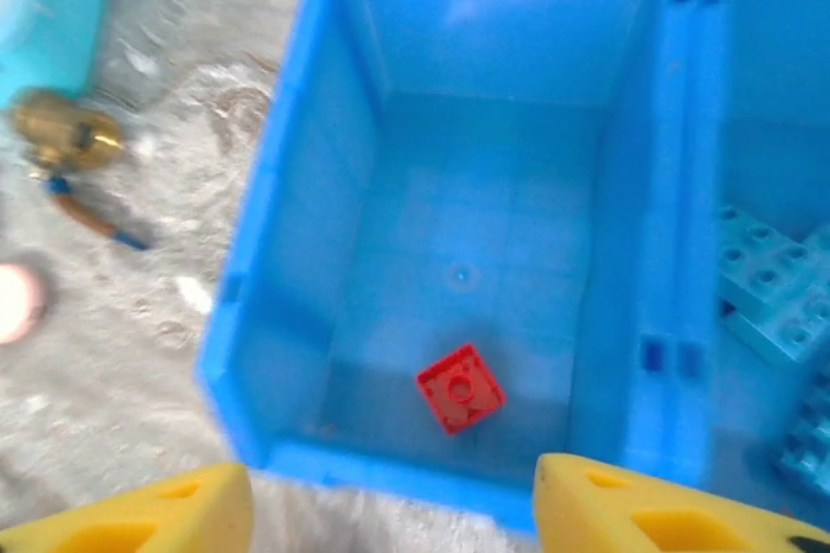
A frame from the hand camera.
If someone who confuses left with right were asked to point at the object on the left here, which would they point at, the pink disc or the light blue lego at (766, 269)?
the light blue lego
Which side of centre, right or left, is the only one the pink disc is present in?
left
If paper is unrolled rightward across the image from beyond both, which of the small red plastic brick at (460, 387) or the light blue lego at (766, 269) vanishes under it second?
the light blue lego
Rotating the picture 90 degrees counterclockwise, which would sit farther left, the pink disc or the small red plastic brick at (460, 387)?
the pink disc
